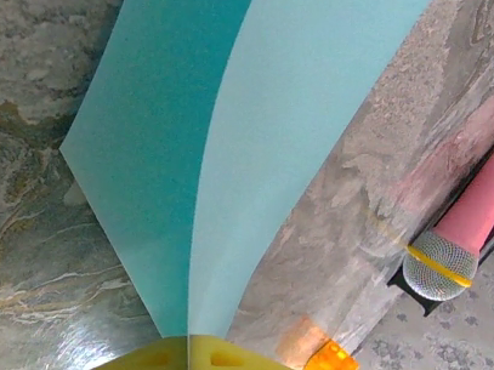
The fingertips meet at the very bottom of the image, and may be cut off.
Prompt: To get the tool pointing straight at the teal paper located at (191, 174), which way do I go and by how much?
Response: 0 mm to the right; 44 mm up

Prompt: How far does the arm still need to advance before the fingertips are even with the pink microphone?
Response: 239 mm

Prompt: The pink microphone is to the right of the end effector, true?
Response: yes

